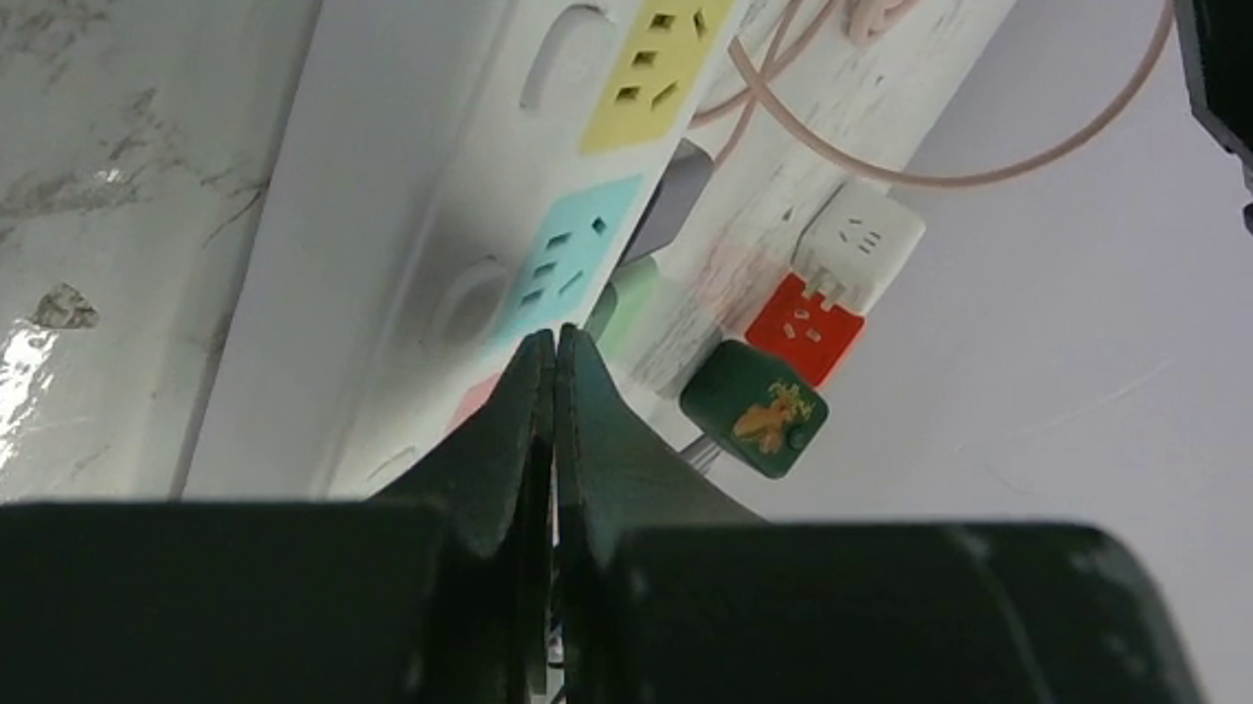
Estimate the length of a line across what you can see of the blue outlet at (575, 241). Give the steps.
Physical size ≈ 3.4 cm
Opposite edges: (519, 336), (612, 179)
Size in the image = √((612 - 519)² + (336 - 179)²) = 182 px
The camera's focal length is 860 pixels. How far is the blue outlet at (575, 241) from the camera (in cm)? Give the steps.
Distance = focal length · physical size / size in the image = 860 · 3.4 / 182 = 16.1 cm
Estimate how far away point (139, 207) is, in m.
0.114
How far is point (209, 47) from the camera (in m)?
0.109
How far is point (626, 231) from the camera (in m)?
0.174
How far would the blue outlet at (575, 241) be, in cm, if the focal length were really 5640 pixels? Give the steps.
Distance = focal length · physical size / size in the image = 5640 · 3.4 / 182 = 105.4 cm
